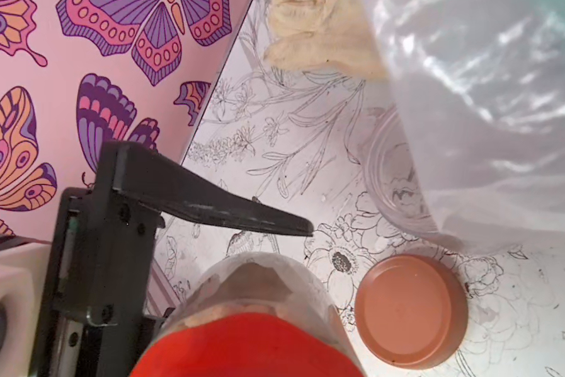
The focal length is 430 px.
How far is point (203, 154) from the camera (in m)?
0.60
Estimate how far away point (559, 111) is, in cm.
6.1
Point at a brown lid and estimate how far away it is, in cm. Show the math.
Pixel: (409, 293)
Endpoints: (354, 311), (467, 311)
Span in the image = 467 - 354 = 113 px
Physical span ≈ 8.2 cm
Depth = focal length · physical span / span in the image = 430 · 8.2 / 113 = 31.2 cm
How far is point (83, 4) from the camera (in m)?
0.55
